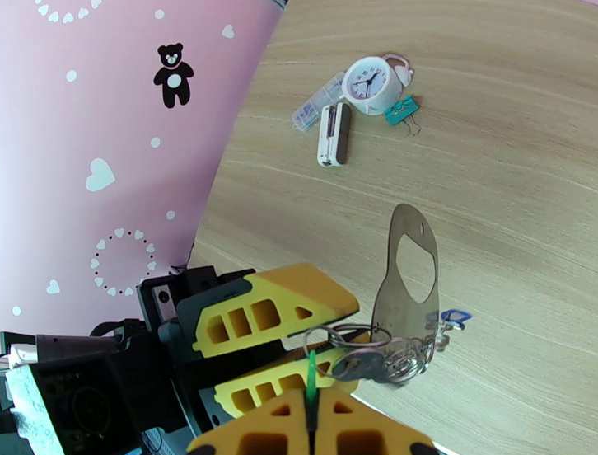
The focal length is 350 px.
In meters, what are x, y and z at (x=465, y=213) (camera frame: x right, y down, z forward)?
(0.212, -0.018, 0.405)

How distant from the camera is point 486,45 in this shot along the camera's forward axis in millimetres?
404

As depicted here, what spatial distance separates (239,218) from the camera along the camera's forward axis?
672 mm

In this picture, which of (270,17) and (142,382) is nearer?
(142,382)

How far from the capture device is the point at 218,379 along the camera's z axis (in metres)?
0.147

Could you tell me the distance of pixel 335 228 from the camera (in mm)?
527

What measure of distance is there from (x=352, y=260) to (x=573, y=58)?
46.1cm

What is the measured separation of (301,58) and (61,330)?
809 millimetres

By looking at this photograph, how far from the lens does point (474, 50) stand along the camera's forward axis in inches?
16.41

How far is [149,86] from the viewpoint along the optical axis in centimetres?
64.3

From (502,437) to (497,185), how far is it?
1.067ft

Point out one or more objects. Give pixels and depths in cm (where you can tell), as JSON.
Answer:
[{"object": "clear strip", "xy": [315, 109]}, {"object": "worktop", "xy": [511, 187], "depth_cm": 36.9}, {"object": "keyring", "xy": [371, 363]}, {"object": "stapler", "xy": [333, 133], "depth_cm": 52.5}]

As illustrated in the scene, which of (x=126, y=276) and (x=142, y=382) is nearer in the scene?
(x=142, y=382)

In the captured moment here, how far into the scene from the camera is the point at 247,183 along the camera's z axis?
0.672 m

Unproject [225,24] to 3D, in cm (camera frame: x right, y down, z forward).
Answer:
(-17.9, -48.4, 70.4)

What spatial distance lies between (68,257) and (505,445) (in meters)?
0.848

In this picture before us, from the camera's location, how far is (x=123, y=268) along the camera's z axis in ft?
2.360

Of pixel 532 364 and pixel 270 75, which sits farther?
pixel 270 75
